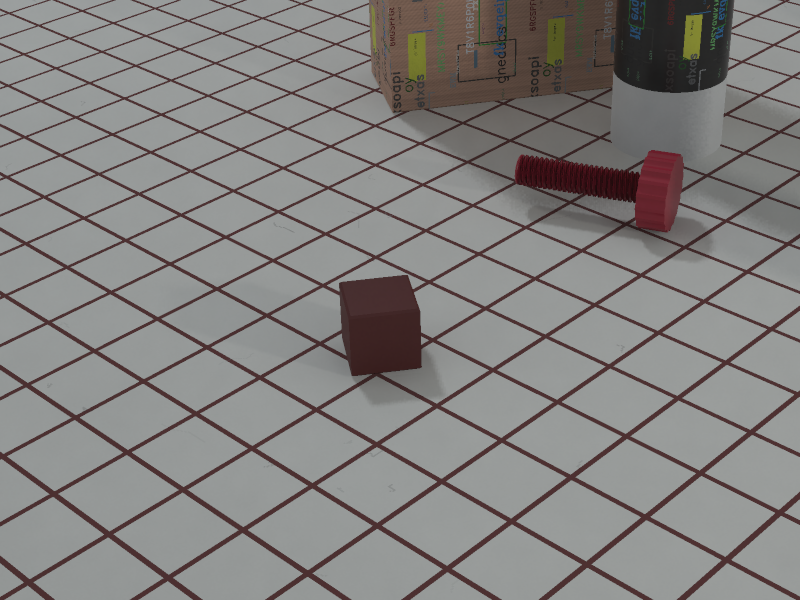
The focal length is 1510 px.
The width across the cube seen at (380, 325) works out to three centimetres.
